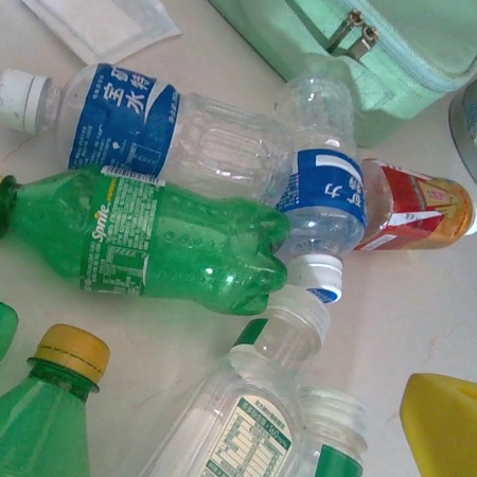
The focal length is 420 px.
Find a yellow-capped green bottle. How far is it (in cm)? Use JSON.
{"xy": [118, 231], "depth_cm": 18.4}
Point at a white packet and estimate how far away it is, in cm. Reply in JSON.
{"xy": [106, 24], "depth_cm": 30.6}
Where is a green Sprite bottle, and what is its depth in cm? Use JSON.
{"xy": [35, 452], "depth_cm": 14.9}
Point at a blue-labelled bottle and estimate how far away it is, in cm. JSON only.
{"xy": [116, 116], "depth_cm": 20.6}
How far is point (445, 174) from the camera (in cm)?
42.2
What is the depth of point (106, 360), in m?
0.178
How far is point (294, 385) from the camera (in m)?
0.194
